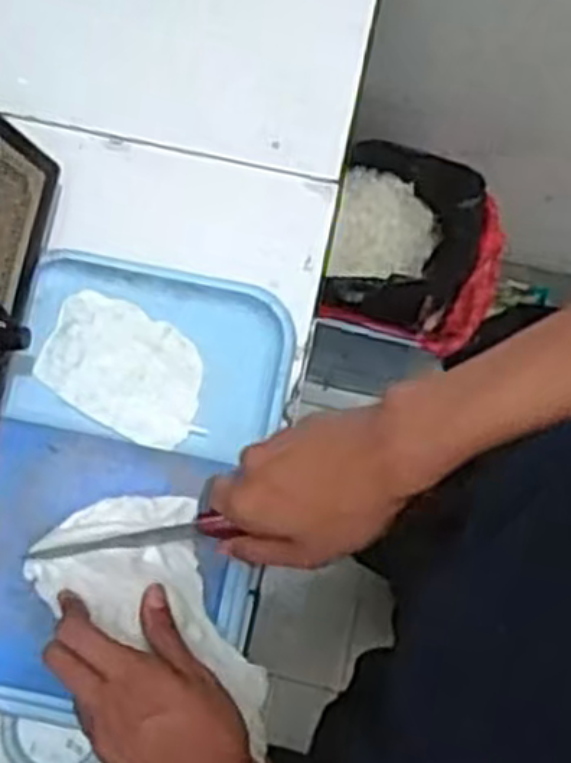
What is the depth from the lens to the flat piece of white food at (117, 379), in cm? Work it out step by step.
Edges: (44, 341), (195, 424)
True span across the line of sight ≈ 11.7 cm
Span in the image = √((195 - 44)² + (424 - 341)²) = 172 px
Focal length ≈ 1060 px
Depth = focal length × true span / span in the image = 1060 × 11.7 / 172 = 72.1 cm
